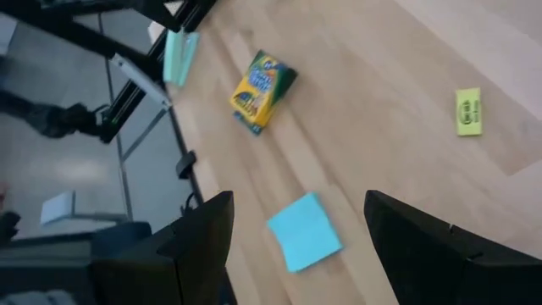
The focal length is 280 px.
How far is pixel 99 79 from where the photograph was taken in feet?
9.403

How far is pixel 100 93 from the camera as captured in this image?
278.3cm

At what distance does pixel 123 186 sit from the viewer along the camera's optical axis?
7.556 ft

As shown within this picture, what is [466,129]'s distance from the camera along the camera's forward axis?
0.880 feet

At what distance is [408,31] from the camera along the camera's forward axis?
32.4 cm

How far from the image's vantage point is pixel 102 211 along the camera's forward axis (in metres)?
2.446

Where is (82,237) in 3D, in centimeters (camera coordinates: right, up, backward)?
(-92.4, -40.7, -132.2)

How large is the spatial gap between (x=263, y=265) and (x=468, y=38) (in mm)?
371

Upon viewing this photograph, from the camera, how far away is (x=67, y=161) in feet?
10.373

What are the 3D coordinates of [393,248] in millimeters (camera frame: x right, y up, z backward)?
(38, -30, -85)

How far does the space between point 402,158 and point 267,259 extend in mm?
228

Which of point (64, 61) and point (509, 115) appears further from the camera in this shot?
point (64, 61)

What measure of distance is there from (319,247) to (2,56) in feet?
20.865

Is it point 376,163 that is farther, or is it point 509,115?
point 376,163

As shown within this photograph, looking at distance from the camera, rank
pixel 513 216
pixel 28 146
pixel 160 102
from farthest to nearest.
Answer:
pixel 28 146 > pixel 160 102 > pixel 513 216

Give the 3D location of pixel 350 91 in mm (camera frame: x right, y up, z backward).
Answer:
(102, 81, -355)

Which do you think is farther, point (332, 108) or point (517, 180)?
point (332, 108)

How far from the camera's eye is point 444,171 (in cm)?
27.8

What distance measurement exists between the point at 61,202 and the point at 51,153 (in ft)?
10.574

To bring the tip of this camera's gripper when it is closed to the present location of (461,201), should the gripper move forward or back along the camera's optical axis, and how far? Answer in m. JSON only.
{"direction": "forward", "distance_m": 0.157}

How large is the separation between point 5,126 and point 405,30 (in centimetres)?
581.6

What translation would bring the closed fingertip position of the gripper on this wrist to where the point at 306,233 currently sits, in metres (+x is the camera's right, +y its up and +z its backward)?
(0.033, -0.082, -0.237)

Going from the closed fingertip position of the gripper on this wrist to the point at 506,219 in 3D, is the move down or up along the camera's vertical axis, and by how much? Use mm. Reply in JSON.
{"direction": "down", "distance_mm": 40}

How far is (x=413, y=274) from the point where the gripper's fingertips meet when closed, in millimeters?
47

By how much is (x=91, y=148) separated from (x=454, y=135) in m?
3.300

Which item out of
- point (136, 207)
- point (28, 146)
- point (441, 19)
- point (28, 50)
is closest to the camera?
point (441, 19)

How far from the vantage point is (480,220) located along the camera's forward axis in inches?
10.02
